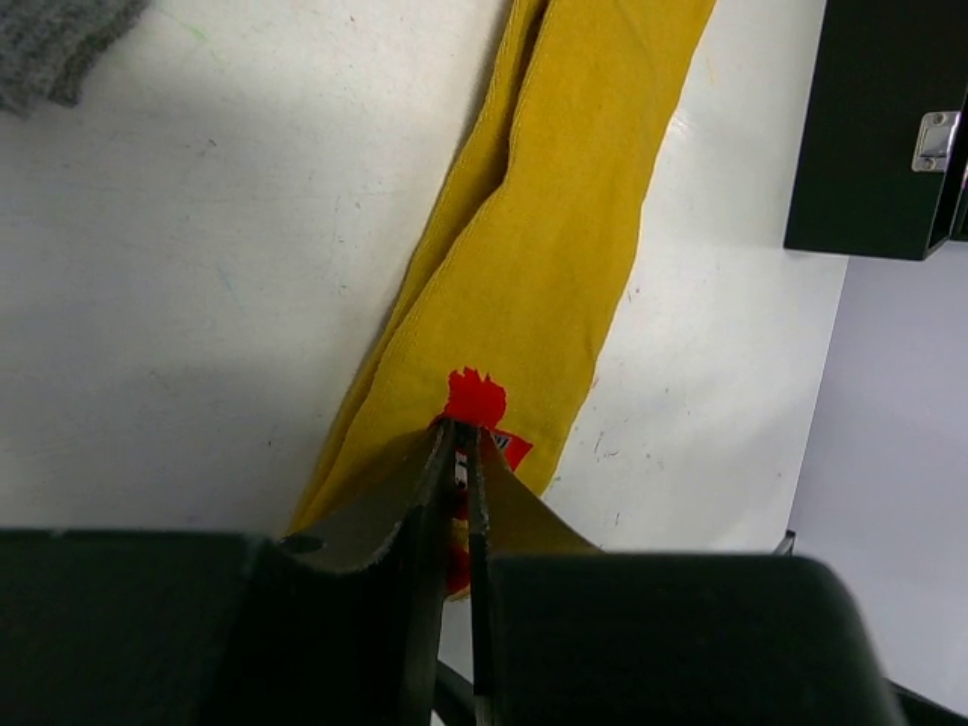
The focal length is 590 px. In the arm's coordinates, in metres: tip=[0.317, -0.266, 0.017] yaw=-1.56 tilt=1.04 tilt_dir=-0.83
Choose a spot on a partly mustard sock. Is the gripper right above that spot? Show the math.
Partly mustard sock: pixel (492, 339)
Where the gripper would land: (456, 436)
Offset right in the picture ≈ 0.016 m
Offset up in the picture ≈ 0.022 m
Picture right, in the arm's axes = (cos(yaw), sin(yaw)) = (cos(-1.56), sin(-1.56)) = (0.011, -1.000)
Picture up, in the arm's axes = (-sin(yaw), cos(yaw)) = (1.000, 0.011)
Move = offset right * picture right + offset up * picture up = 0.016 * (0.011, -1.000) + 0.022 * (1.000, 0.011) = (0.022, -0.016) m
Target = tip + move = (0.317, -0.266) + (0.022, -0.016) = (0.339, -0.282) m
Distance to move = sqrt(0.022^2 + (-0.016)^2) = 0.027 m
Lined up (within 0.02 m)? 0.027 >= 0.02, so no
